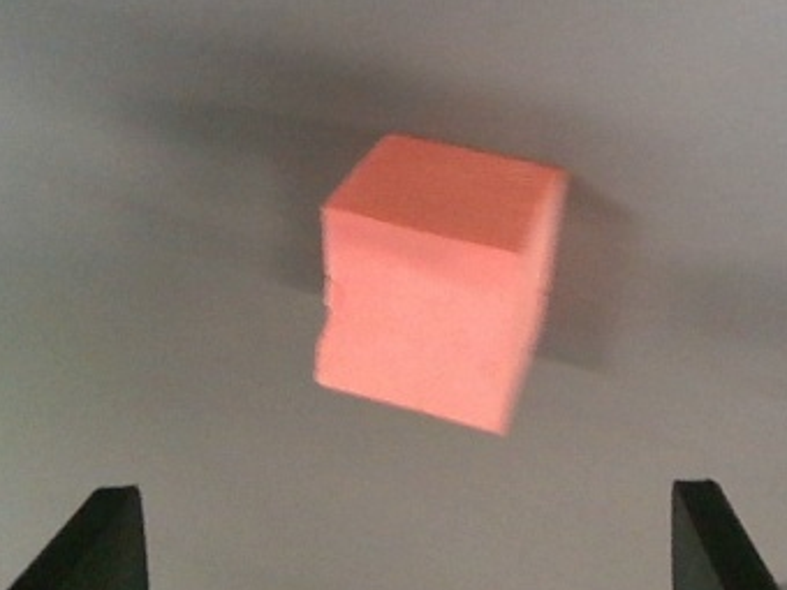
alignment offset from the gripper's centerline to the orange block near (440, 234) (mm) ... right by 4; up by 32
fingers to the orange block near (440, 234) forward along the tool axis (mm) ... 87
